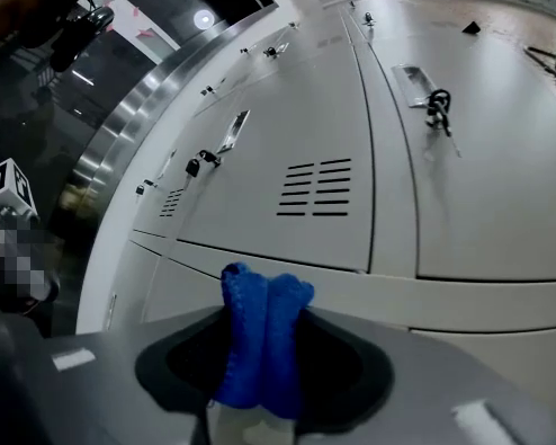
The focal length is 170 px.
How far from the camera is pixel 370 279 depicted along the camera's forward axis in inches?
4.01

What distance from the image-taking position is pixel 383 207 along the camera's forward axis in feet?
0.380

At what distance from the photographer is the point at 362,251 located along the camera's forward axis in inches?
4.39

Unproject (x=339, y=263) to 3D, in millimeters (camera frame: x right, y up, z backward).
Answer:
(44, -28, -116)

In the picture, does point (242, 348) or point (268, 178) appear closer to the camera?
point (242, 348)

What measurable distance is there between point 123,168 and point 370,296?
2.072ft

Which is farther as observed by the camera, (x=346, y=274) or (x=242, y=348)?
(x=346, y=274)

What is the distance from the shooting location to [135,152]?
411 mm

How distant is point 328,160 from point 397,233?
0.091m

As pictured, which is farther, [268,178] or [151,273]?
[151,273]

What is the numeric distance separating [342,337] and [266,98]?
0.364 meters

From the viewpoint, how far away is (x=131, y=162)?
0.404m

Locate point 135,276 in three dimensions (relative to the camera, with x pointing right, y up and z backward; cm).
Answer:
(-28.9, -11.1, -27.0)

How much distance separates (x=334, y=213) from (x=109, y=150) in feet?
2.008

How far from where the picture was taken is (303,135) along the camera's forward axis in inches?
7.41

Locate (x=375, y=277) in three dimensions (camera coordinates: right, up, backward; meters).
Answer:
(0.064, -0.035, -0.101)

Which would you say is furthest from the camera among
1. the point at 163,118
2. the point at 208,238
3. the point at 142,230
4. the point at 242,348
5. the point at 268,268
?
the point at 163,118

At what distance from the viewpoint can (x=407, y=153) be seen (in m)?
0.120

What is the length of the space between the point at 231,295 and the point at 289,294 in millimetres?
33

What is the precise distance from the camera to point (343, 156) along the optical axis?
15.0 cm

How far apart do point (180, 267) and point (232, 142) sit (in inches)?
8.48

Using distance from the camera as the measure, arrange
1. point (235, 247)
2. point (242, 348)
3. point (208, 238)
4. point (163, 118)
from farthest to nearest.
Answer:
1. point (163, 118)
2. point (208, 238)
3. point (235, 247)
4. point (242, 348)

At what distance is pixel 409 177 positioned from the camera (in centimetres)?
11.3
